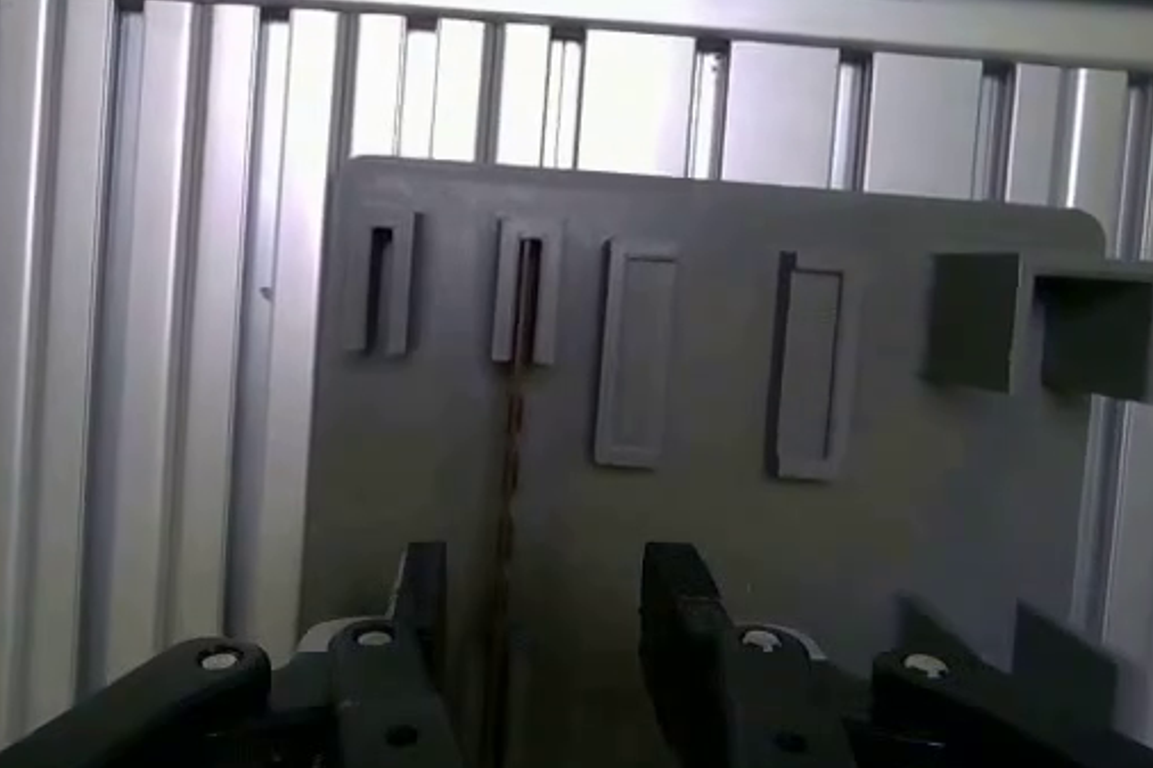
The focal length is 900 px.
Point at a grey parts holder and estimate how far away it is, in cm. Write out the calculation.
Position in the image: (732, 399)
Endpoints: (311, 471), (1079, 526)
Apparent size = sqrt((1079 - 311)**2 + (526 - 471)**2) = 770 px
Real size ~ 20.7 cm
Depth = focal length * real size / apparent size = 900 * 20.7 / 770 = 24.2 cm
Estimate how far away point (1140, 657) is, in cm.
24.8
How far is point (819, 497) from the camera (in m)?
0.239
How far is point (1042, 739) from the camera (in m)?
0.091
